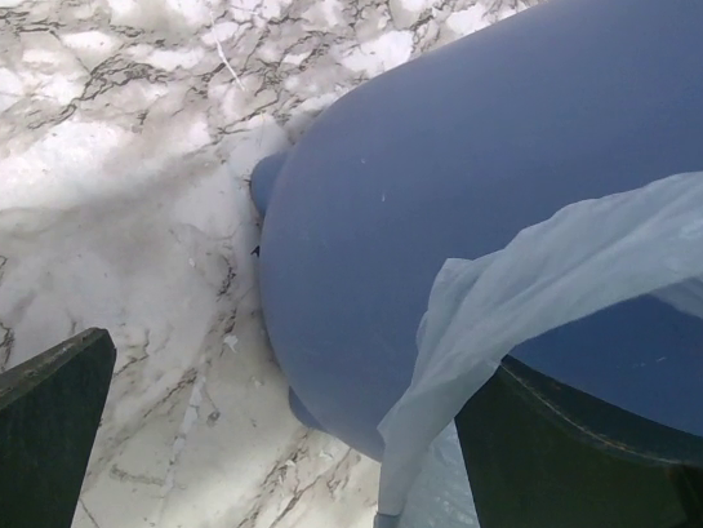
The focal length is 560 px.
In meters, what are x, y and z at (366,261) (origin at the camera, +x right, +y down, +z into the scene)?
(0.005, -0.001, 0.191)

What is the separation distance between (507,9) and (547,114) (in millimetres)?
389

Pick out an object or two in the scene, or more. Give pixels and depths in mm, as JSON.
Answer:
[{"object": "bin wall", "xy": [474, 173], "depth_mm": 156}, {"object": "bag", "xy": [551, 276], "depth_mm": 115}]

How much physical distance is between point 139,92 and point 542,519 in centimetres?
22.1

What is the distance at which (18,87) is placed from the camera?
20.0 centimetres

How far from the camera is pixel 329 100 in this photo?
0.322m

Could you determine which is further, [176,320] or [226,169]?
[226,169]

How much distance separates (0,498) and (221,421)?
0.177 metres

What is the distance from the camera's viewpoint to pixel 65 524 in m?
0.114

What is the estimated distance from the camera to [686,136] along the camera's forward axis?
0.121 metres

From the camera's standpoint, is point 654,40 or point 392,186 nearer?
point 654,40

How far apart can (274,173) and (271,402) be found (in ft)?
0.381

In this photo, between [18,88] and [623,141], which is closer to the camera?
[623,141]

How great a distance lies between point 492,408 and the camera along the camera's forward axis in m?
0.117

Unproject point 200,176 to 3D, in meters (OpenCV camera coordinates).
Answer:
(-0.071, -0.041, 0.257)

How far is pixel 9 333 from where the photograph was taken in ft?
0.640

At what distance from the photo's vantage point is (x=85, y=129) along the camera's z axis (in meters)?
0.218

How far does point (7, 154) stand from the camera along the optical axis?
7.72 inches
